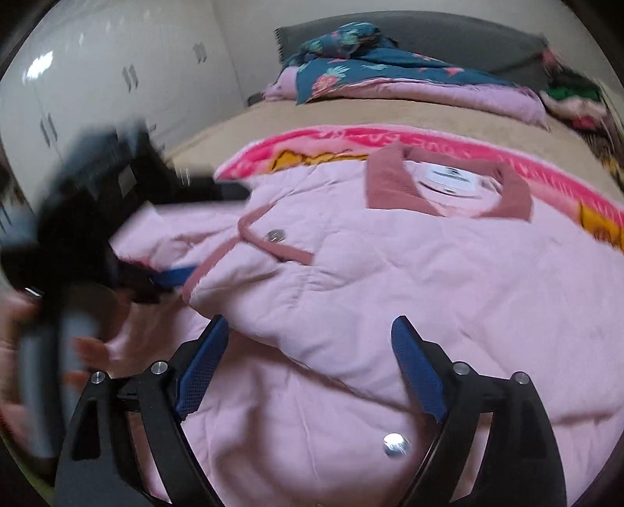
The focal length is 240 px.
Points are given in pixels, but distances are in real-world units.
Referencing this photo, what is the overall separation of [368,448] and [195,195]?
161 mm

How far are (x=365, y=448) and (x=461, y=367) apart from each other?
80 millimetres

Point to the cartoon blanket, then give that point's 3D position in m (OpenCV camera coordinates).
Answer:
(351, 136), at (0.084, -0.245, 0.444)

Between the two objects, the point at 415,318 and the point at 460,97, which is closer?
the point at 415,318

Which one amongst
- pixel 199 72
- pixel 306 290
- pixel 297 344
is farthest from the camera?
pixel 199 72

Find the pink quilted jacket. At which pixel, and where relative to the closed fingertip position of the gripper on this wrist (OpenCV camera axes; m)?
[409, 273], offset (0.067, -0.024, 0.025)

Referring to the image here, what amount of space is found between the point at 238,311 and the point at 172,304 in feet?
0.327

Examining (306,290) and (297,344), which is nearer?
(297,344)

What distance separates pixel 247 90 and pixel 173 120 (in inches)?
36.88

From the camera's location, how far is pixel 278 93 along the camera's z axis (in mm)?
1207

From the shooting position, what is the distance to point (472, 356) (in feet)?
0.336

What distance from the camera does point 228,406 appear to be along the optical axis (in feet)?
0.427

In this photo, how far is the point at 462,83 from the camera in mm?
666

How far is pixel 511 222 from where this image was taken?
158 millimetres

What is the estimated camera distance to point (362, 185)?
272mm

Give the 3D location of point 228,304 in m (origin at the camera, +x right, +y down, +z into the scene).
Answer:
(-0.057, 0.033, 0.157)

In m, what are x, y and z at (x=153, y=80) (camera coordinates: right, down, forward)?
(-1.352, -1.506, 1.297)

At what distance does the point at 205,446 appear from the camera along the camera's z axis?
4.26 inches

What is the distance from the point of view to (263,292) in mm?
159
